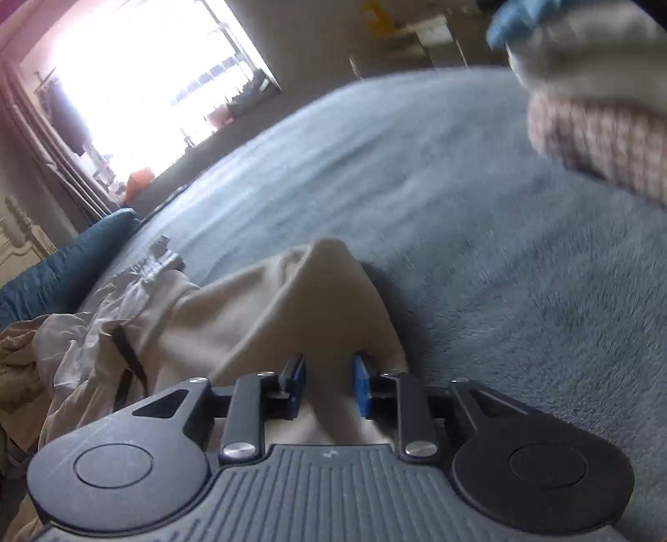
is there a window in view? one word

Yes

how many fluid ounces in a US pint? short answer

16 fluid ounces

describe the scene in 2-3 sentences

A black two-jaw gripper is positioned over a bed with a blue-grey cover, with a crumpled beige garment right by its jaws. More loose clothing and a blue pillow are on the left, and a folded stack of fabric sits on the right. Bright light comes in from behind, leaving the rest of the room fairly dim.

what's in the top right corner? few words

stack of folded fabric items

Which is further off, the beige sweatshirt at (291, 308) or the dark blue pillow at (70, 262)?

the dark blue pillow

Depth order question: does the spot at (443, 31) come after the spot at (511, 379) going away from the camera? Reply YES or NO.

YES

